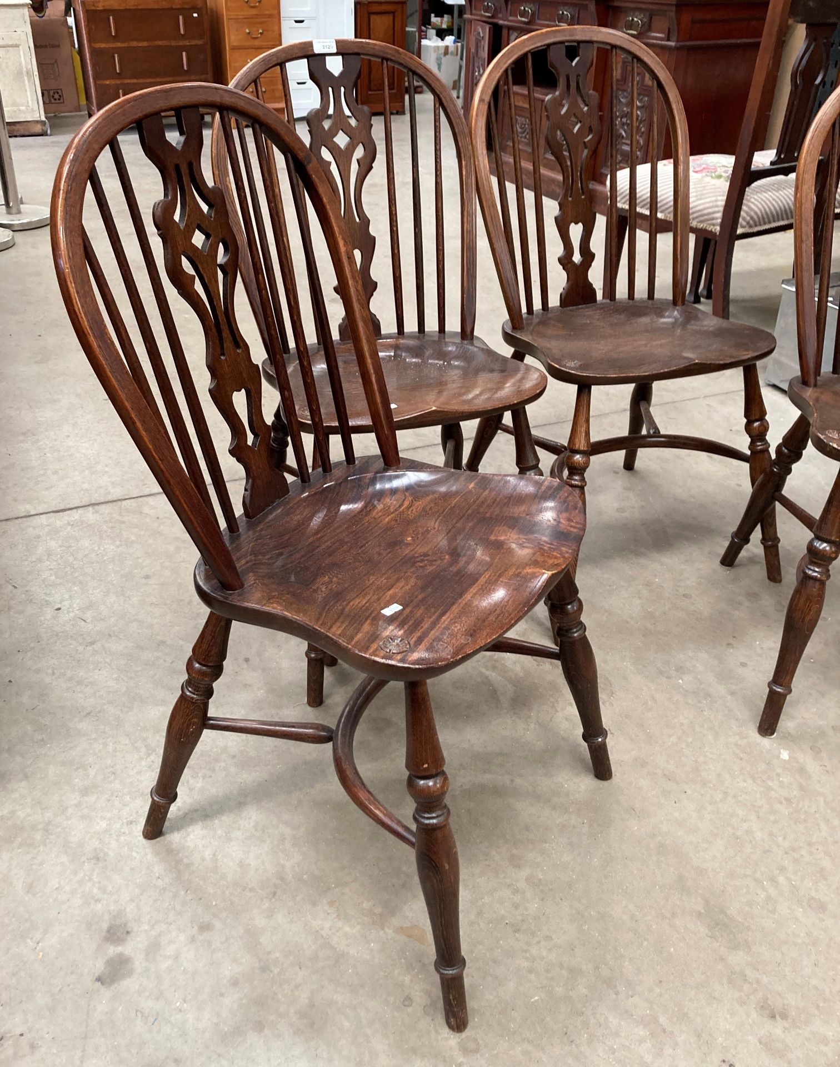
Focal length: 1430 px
Distance (the hoop back chair at (314, 525), the point at (774, 908)) - 0.6m
Distance (the point at (620, 774), the point at (572, 132)) - 0.9m
the hoop back chair at (314, 525) depth - 1.5m
the point at (551, 801) depth (from camera) - 1.6m
